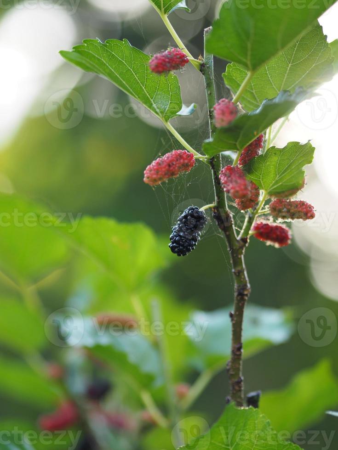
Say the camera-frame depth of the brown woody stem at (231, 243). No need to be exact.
Its depth is about 29 cm.
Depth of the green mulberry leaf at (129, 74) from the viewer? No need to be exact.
The depth is 32 cm.
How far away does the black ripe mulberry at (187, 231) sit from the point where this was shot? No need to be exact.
Its depth is about 30 cm.
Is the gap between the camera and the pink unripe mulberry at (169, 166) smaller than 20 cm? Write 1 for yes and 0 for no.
0
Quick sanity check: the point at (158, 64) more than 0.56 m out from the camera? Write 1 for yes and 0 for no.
0
